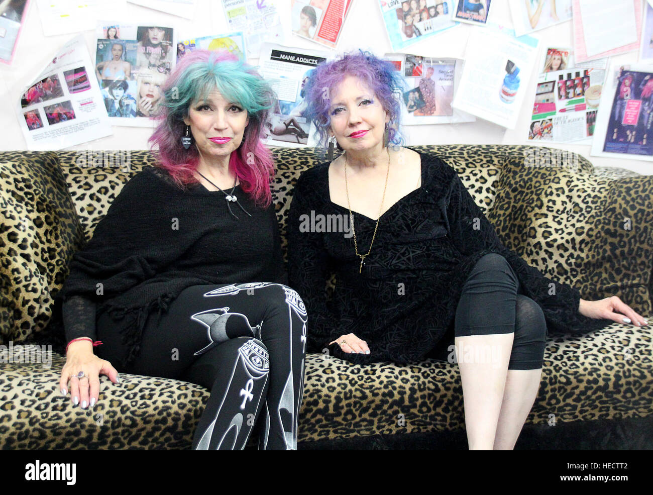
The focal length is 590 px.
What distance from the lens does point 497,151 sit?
2078 mm

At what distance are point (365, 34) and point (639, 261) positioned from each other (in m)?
1.20

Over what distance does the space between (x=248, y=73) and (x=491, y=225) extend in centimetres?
83

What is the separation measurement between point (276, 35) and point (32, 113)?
0.88 meters

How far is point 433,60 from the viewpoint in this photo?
2.18 m

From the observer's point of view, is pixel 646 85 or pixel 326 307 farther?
pixel 646 85

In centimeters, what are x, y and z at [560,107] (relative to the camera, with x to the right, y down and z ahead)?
(90, -54, 225)

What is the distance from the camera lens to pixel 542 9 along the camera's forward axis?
7.12 ft

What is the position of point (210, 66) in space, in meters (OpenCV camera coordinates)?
(-0.31, -0.49, 1.60)

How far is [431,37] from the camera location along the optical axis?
216cm

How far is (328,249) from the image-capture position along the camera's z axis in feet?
5.68

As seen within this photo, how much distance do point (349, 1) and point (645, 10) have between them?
1.10 m

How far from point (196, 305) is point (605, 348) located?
1.07 metres

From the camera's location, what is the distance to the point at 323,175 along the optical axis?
183 centimetres

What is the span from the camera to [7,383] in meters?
1.30

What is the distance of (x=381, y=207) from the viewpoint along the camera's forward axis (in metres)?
1.74

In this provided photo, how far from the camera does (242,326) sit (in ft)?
4.43

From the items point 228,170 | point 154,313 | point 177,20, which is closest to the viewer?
point 154,313

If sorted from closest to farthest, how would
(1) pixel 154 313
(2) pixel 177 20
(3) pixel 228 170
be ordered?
(1) pixel 154 313 → (3) pixel 228 170 → (2) pixel 177 20

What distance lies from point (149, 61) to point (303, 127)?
1.91ft

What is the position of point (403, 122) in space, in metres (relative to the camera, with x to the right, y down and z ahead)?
(0.29, -0.47, 2.21)

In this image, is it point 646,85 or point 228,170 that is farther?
point 646,85

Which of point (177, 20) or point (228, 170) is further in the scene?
point (177, 20)
